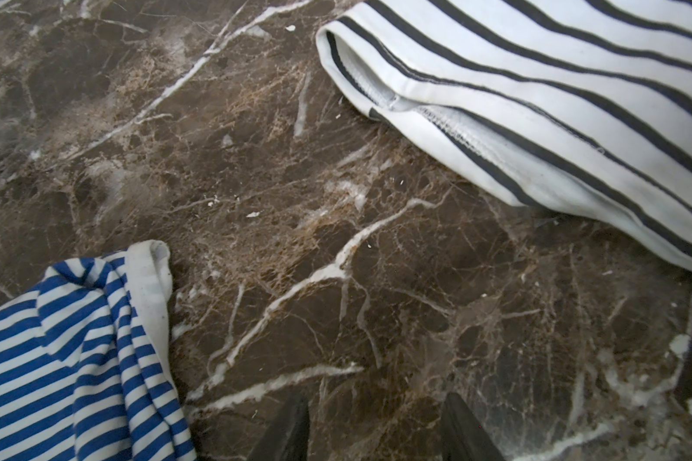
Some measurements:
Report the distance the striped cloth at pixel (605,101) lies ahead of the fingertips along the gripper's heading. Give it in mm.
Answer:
Around 85mm
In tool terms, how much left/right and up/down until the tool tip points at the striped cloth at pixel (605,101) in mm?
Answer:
106mm to the right and 82mm up
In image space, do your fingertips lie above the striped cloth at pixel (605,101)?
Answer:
No
